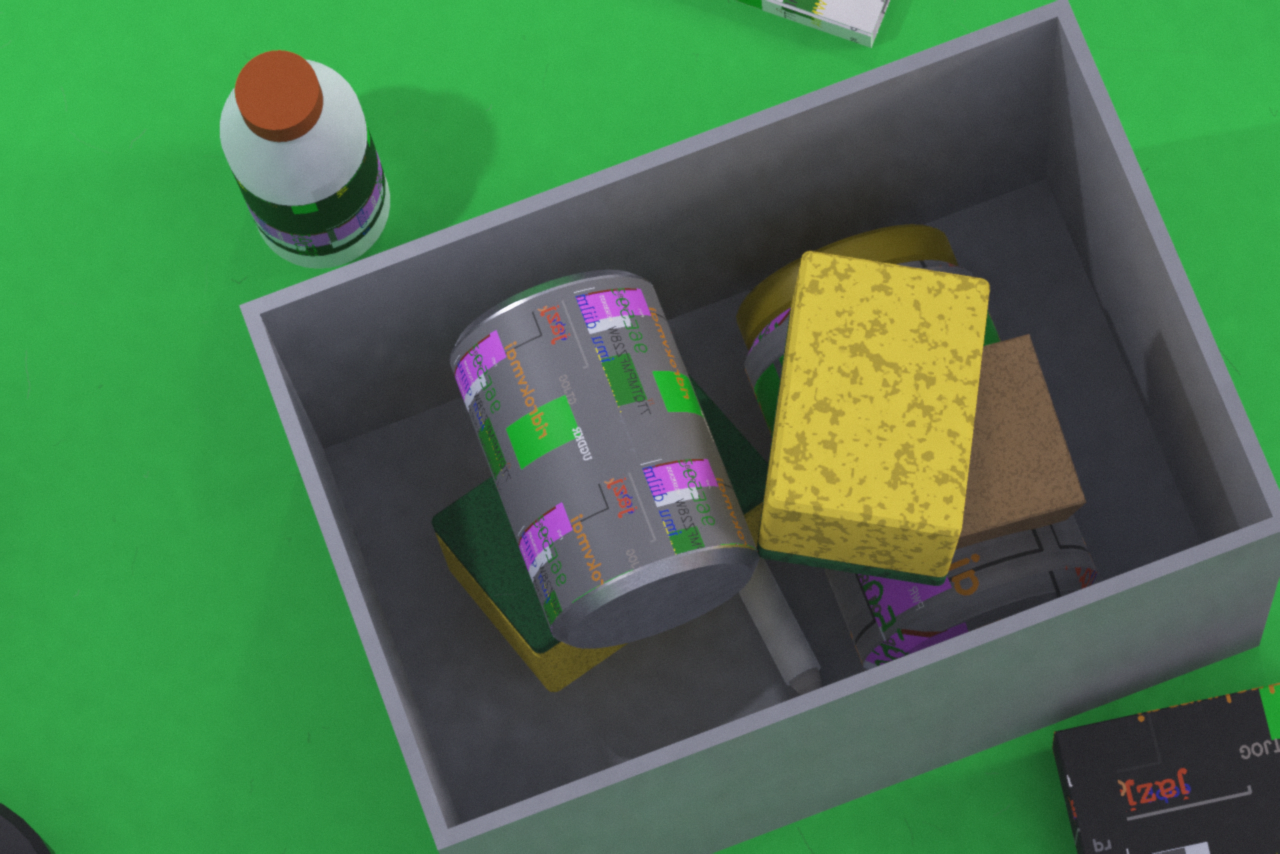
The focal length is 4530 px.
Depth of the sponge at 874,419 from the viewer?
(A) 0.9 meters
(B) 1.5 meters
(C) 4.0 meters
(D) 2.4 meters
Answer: B
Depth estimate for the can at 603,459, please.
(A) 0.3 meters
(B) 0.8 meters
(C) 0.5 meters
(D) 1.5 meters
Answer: D
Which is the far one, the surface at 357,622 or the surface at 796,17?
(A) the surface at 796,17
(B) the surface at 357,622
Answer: A
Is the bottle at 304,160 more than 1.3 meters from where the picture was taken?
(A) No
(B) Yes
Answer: B
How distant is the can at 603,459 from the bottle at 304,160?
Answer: 0.2 meters
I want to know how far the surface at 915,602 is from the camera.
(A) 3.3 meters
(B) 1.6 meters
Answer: B
